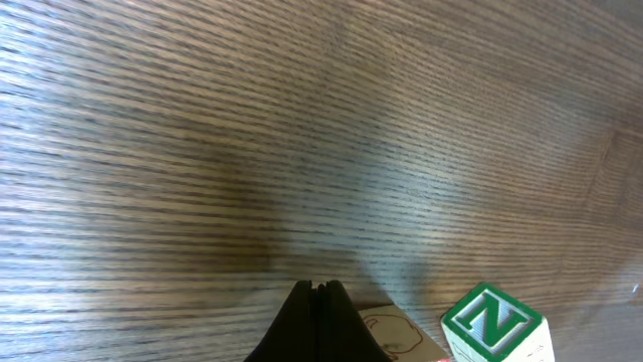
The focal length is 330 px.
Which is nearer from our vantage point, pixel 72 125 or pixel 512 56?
pixel 72 125

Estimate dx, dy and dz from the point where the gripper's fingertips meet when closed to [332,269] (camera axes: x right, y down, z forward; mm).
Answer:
(4, -3, 18)

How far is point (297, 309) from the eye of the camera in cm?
7.4

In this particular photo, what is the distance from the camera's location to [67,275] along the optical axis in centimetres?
8.0

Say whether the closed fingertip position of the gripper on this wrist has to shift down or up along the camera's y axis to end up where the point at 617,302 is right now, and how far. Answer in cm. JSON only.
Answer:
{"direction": "down", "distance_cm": 4.8}

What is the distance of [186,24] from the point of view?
0.08 m

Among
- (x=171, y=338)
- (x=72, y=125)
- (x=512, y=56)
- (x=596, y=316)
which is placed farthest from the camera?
(x=596, y=316)

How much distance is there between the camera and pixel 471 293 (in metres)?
0.15

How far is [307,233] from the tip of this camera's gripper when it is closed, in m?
0.02

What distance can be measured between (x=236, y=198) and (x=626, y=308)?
0.29 metres

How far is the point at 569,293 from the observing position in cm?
18.8

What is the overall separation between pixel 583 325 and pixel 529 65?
0.18 metres

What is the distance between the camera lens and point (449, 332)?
5.50 inches

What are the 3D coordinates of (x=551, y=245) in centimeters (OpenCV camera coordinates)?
(11.9, 3.3, 16.8)

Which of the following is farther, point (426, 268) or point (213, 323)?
point (426, 268)

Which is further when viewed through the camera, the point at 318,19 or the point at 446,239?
the point at 446,239

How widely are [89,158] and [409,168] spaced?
0.10m

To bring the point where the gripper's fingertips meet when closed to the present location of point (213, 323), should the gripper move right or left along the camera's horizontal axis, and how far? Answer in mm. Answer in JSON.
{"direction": "left", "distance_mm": 33}

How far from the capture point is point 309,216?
0.343 ft

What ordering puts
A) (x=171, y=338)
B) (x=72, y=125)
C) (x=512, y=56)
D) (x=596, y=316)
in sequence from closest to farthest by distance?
1. (x=72, y=125)
2. (x=171, y=338)
3. (x=512, y=56)
4. (x=596, y=316)

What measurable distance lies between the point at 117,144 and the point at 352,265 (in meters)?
0.08

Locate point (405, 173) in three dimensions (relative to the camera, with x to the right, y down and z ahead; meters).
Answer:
(0.029, -0.003, 0.116)

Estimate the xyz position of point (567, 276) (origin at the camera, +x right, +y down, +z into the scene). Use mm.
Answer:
(138, 53, 182)

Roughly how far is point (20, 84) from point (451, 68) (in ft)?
0.39

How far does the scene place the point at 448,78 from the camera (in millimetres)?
114

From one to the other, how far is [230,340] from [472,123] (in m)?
0.12

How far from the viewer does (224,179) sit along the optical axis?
0.297 feet
